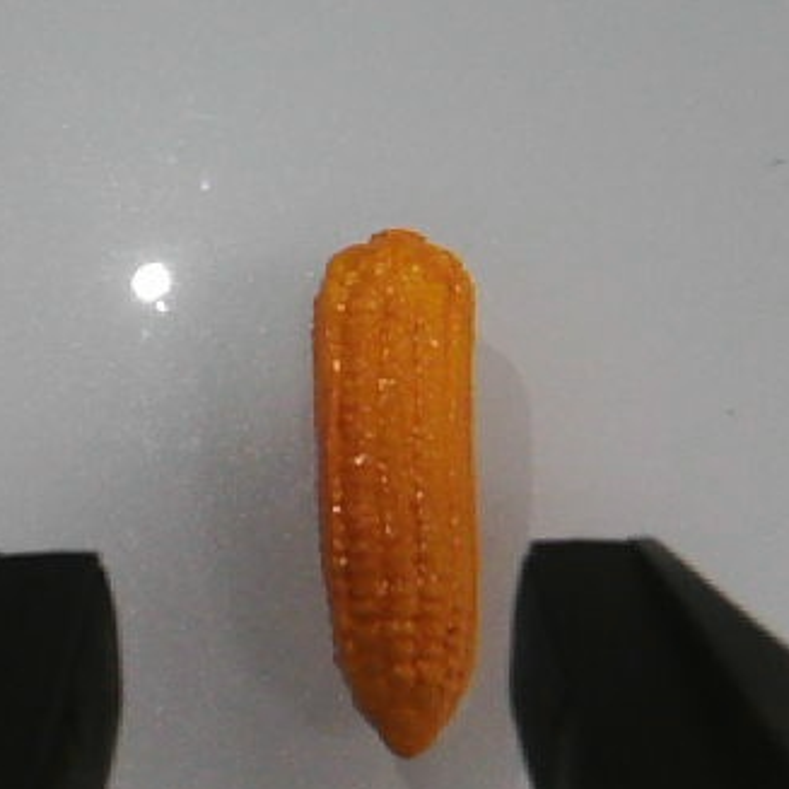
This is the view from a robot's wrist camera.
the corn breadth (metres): 0.04
